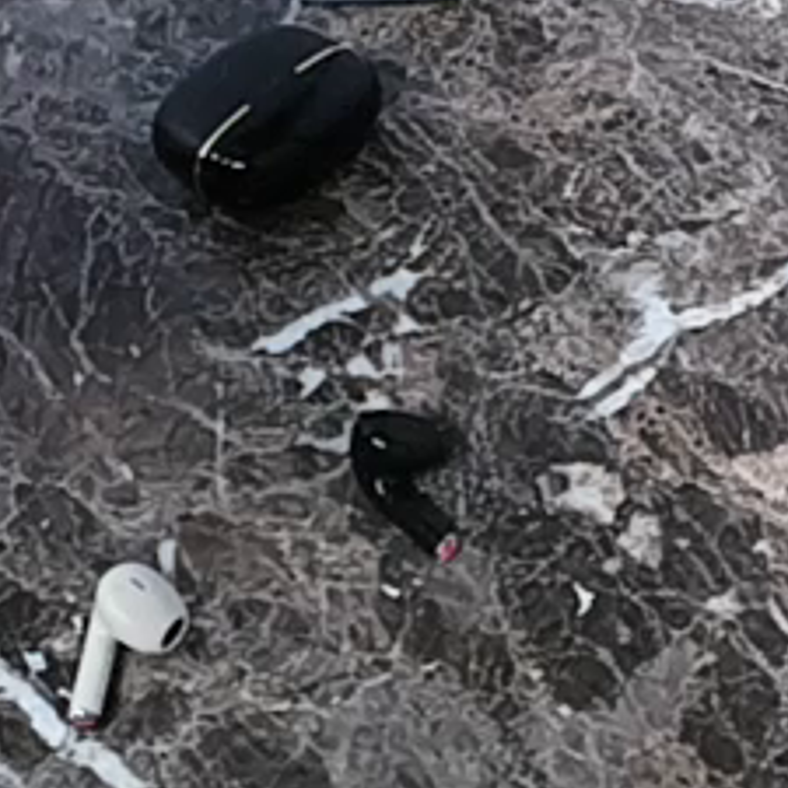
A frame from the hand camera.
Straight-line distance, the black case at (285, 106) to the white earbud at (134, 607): 0.122 m.
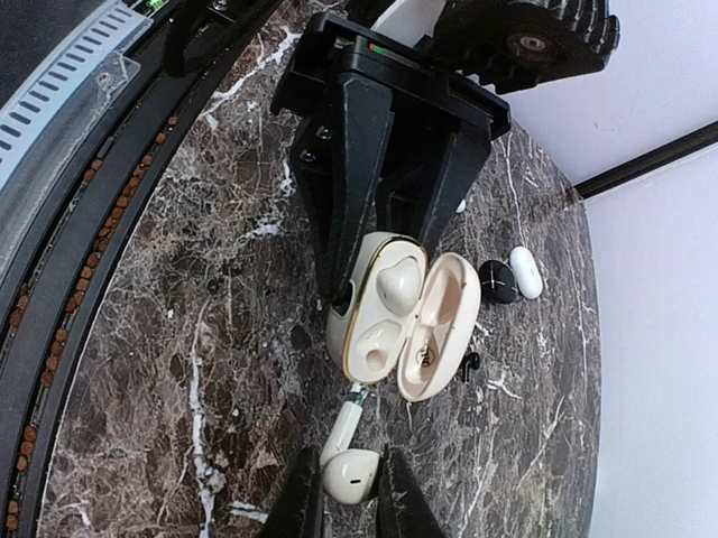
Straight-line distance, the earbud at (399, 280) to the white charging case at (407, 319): 0.018 m.
